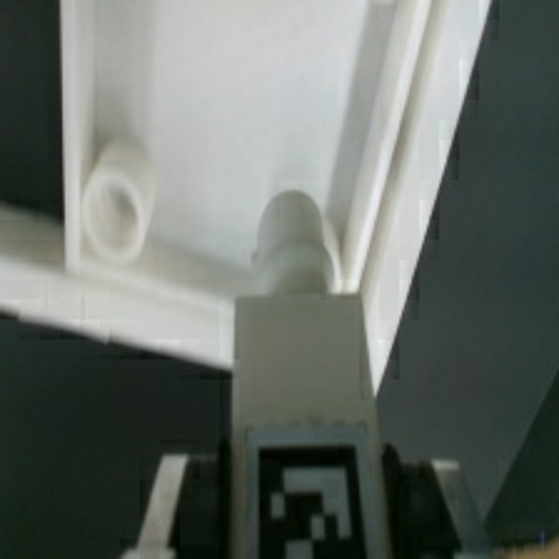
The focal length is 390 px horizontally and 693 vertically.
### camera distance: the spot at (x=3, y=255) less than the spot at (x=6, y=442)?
yes

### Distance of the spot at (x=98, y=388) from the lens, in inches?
11.2 inches

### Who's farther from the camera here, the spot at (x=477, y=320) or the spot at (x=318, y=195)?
the spot at (x=477, y=320)

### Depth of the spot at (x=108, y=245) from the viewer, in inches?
8.8 inches

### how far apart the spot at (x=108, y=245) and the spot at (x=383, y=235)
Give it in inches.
6.1 inches

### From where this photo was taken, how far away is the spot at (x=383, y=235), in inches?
8.8 inches

